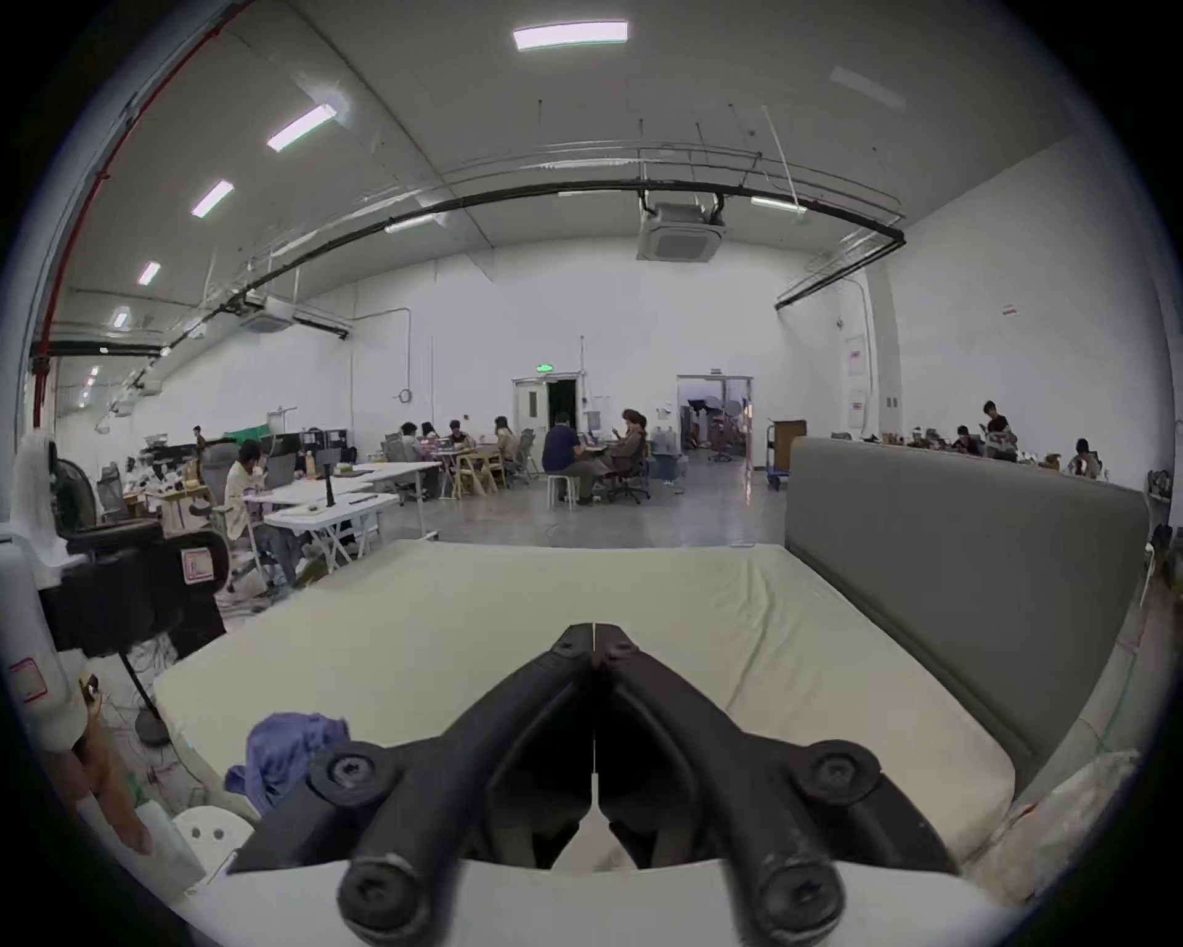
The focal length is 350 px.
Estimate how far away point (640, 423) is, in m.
4.701
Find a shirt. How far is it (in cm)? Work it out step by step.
Location: (561, 439)
Edge pixels: (554, 472), (566, 425)
Apparent span = √((566 - 554)² + (472 - 425)²) = 49 px
True span ≈ 58.7 cm
Depth = focal length · true span / apparent span = 350 · 58.7 / 49 = 419.3 cm
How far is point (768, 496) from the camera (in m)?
4.969
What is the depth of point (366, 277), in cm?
690.8
